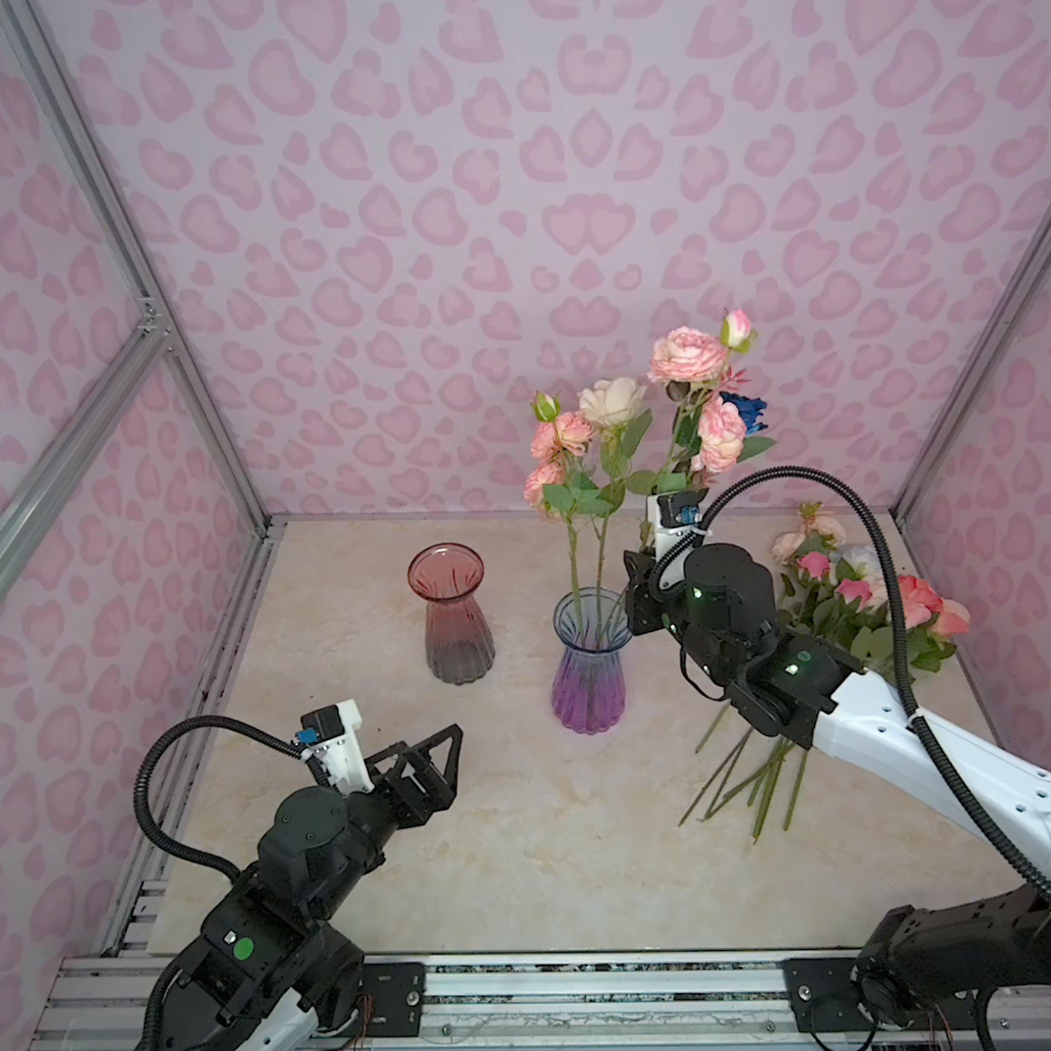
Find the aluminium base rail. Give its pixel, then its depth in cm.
(71, 1001), 77.8 cm
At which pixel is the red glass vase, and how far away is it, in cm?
(460, 648), 93.9 cm
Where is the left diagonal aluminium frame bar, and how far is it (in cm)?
(89, 425), 78.6 cm
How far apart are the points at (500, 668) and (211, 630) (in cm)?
50.1
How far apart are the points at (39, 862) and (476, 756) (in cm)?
51.1
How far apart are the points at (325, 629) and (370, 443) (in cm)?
32.3
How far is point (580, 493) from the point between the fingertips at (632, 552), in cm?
8.9
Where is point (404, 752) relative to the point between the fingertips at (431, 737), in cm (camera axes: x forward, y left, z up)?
-9.2, 1.0, 0.9
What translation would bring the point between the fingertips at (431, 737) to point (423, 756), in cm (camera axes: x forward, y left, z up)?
-9.5, -0.9, 0.5
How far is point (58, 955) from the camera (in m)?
0.774
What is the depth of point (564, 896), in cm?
82.4
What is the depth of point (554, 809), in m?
0.891
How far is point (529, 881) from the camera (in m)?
0.834
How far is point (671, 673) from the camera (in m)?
1.018
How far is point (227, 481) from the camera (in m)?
1.171
